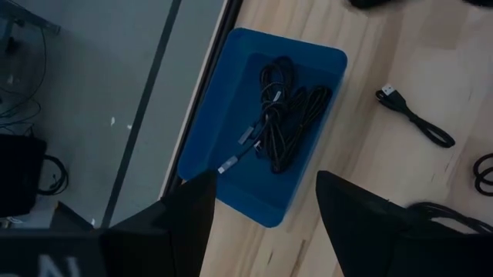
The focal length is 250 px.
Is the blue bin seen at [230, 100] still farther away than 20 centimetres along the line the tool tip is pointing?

Yes

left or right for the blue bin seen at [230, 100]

Left

